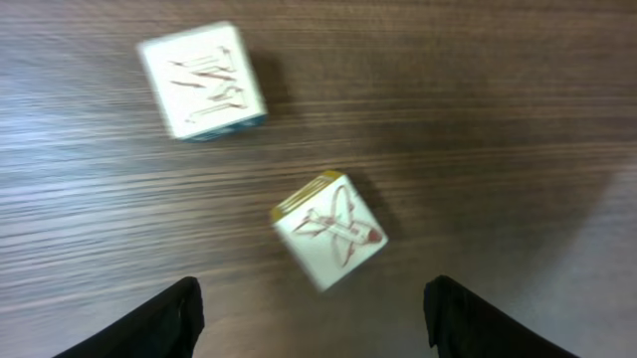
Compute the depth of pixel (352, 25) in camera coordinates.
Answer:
5.5in.
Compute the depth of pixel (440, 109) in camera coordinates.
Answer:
6.0in.
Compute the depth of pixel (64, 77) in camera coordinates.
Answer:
4.7in.
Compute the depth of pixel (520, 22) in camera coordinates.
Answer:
6.2in.
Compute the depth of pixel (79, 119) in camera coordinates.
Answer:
4.8in.
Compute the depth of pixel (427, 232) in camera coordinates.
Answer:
6.1in.
